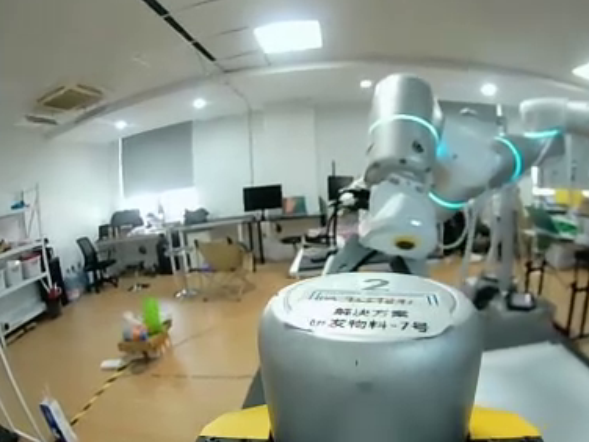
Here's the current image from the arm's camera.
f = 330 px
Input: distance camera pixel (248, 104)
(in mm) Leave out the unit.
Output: 4911
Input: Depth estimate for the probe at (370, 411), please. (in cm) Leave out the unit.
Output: 5.5
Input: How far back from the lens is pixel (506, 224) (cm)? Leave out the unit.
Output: 195.0
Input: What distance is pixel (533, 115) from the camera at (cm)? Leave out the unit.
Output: 58.6
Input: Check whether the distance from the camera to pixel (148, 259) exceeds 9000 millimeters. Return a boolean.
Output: False
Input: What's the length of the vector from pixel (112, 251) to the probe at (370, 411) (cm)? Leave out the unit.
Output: 586.1
